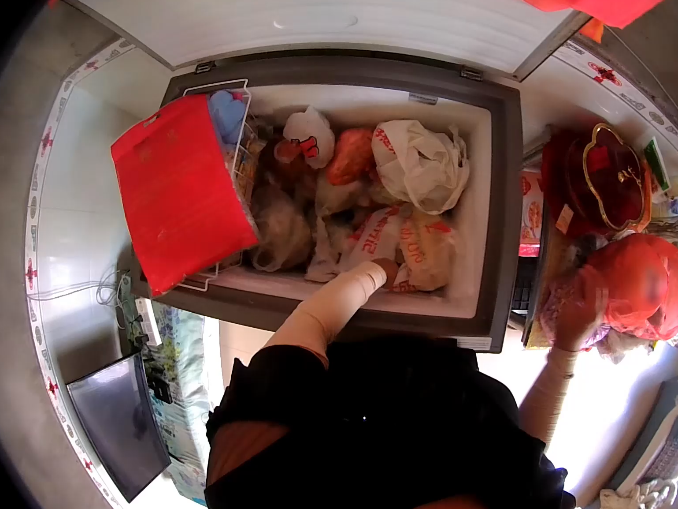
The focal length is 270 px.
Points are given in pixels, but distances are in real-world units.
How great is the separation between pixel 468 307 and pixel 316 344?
339mm

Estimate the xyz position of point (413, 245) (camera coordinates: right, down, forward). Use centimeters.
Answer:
(17.3, -2.2, 61.5)

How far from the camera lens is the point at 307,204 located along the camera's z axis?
877mm

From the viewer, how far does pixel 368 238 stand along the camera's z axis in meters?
0.728

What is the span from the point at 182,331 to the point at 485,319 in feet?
3.510

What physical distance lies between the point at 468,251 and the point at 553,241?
279 millimetres

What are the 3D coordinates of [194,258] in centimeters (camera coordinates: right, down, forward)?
(-29.9, 0.7, 49.9)

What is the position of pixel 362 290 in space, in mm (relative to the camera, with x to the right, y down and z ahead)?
(36, 57, 423)

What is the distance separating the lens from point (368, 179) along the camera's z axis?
2.374 ft

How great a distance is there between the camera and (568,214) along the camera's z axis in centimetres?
50.5

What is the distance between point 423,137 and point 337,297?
1.204 ft

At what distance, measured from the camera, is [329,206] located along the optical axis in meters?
0.766

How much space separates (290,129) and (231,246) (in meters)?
0.295

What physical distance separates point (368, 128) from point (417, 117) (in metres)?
0.123

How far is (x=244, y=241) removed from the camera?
0.509 meters

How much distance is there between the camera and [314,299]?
387mm

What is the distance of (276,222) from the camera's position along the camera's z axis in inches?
28.17

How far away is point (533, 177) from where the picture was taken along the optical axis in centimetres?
78.9
